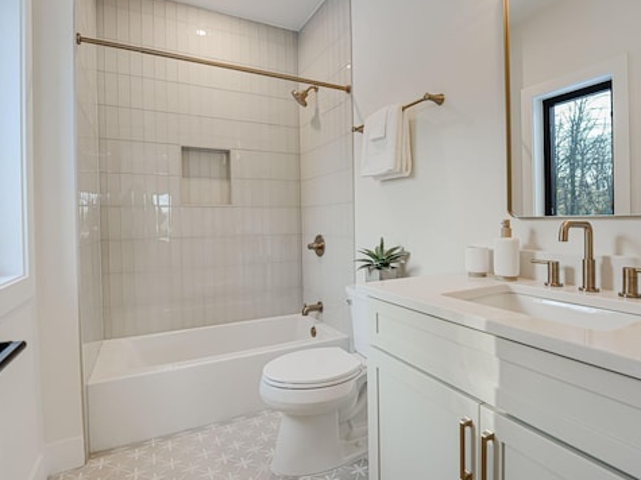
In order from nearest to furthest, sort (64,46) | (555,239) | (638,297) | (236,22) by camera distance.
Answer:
(638,297) < (555,239) < (64,46) < (236,22)

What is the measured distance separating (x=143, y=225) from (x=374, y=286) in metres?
2.03

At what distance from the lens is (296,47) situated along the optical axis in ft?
10.1

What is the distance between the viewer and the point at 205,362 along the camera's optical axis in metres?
2.08

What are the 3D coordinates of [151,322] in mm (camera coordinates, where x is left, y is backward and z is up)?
(1227, -2655, -599)

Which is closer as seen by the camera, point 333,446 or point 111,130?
point 333,446

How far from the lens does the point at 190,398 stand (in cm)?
202

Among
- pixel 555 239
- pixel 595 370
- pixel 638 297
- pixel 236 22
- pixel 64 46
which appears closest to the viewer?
pixel 595 370

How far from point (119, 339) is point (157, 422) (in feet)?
2.70

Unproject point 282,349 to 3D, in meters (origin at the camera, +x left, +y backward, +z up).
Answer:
(0.23, -2.26, -0.68)

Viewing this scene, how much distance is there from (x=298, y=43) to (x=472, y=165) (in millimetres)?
2250

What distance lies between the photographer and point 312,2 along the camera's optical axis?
2615 mm

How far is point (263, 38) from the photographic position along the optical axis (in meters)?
2.94

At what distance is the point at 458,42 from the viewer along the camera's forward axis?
60.1 inches

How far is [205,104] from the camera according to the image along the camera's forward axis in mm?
2767

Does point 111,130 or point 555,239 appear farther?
point 111,130

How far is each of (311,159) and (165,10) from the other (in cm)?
153

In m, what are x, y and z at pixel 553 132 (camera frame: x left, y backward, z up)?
(-0.80, -1.20, 0.37)

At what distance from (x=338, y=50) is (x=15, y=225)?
211 cm

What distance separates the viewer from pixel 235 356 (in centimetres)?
214

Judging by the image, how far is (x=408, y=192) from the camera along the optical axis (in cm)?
186

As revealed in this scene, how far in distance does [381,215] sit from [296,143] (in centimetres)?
135

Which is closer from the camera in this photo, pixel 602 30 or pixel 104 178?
pixel 602 30
